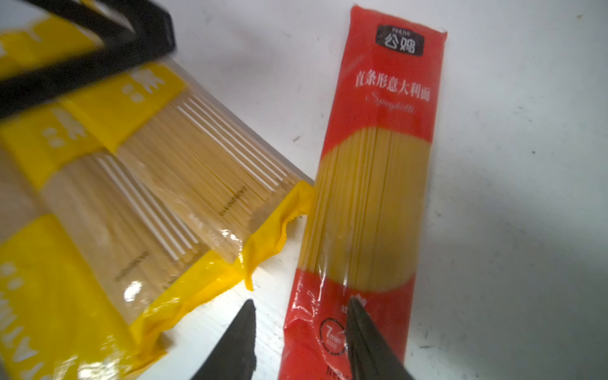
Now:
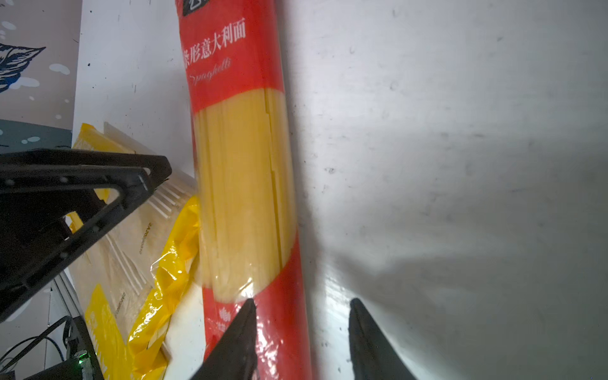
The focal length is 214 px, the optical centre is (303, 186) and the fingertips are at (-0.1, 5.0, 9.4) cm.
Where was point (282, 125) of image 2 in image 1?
[428, 171]
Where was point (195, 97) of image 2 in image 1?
[372, 113]
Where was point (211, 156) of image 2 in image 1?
[373, 169]
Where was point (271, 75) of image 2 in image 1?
[431, 135]
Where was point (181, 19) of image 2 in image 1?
[373, 44]
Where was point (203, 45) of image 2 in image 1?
[390, 80]
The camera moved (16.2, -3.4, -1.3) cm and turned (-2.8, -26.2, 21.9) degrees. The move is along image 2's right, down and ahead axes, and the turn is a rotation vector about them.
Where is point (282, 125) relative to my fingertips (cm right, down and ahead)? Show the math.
Match in image 1: (428, 171)
Lens distortion: small
Corrected for the turn = (428, 171) rotated by (2.8, 26.2, -21.9) degrees = (595, 53)
Disparity in x = 595 - 282 = 313 px
Pixels from centre = 595 - 303 = 292 px
Depth = (focal length × move right - pixels from centre × move ahead) / disparity = (214 × 16.2 - 292 × (-1.3)) / 313 = (3466.8 - (-379.6)) / 313 = 3846.4 / 313 = 12.3 cm
Right of the camera ≈ -1.2 cm
Down from the camera ≈ -3.3 cm
Offset = (right, down, depth) - fingertips = (-1.2, -3.3, 12.3) - (-0.1, 5.0, 9.4) = (-1.1, -8.3, 2.9) cm
Between the fingers? no
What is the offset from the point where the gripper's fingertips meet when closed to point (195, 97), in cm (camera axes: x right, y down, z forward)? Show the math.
Match in image 1: (372, 113)
Lens distortion: small
Corrected for the turn = (372, 113) rotated by (2.8, 26.2, -21.9) degrees = (459, 30)
Disparity in x = 459 - 195 = 264 px
Pixels from centre = 459 - 303 = 156 px
Depth = (focal length × move right - pixels from centre × move ahead) / disparity = (214 × 16.2 - 156 × (-1.3)) / 264 = (3466.8 - (-202.8)) / 264 = 3669.6 / 264 = 13.9 cm
Right of the camera ≈ -7.0 cm
Down from the camera ≈ -5.5 cm
Offset = (right, down, depth) - fingertips = (-7.0, -5.5, 13.9) - (-0.1, 5.0, 9.4) = (-6.9, -10.5, 4.5) cm
Between the fingers? no
